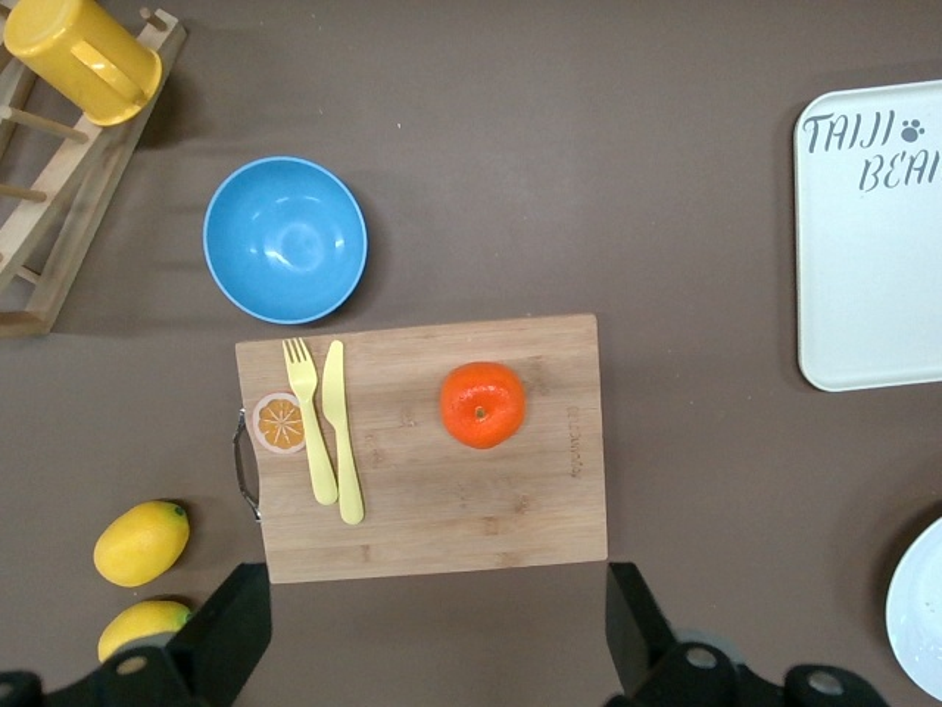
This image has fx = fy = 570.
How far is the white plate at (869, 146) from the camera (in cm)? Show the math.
Actual size ≈ 26.5 cm
Opposite edges: (868, 89), (868, 386)
Apparent size = 386 − 89 = 297 px
Distance from the camera = focal length × actual size ÷ apparent size = 570 × 26.5 ÷ 297 = 50.9 cm
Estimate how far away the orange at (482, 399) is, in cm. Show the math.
Actual size ≈ 7.2 cm
Opposite edges: (482, 363), (482, 448)
Apparent size = 448 − 363 = 85 px
Distance from the camera = focal length × actual size ÷ apparent size = 570 × 7.2 ÷ 85 = 48.3 cm
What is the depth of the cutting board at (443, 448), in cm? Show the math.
Actual size ≈ 32.2 cm
Opposite edges: (257, 463), (601, 436)
Apparent size = √((601 − 257)² + (463 − 436)²) = 345 px
Distance from the camera = focal length × actual size ÷ apparent size = 570 × 32.2 ÷ 345 = 53.2 cm
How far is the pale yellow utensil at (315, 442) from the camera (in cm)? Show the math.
Actual size ≈ 15.6 cm
Opposite edges: (295, 339), (328, 504)
Apparent size = √((328 − 295)² + (504 − 339)²) = 168 px
Distance from the camera = focal length × actual size ÷ apparent size = 570 × 15.6 ÷ 168 = 52.9 cm
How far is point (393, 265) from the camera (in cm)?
52.1
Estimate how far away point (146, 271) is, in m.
0.523
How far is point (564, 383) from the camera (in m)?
0.522
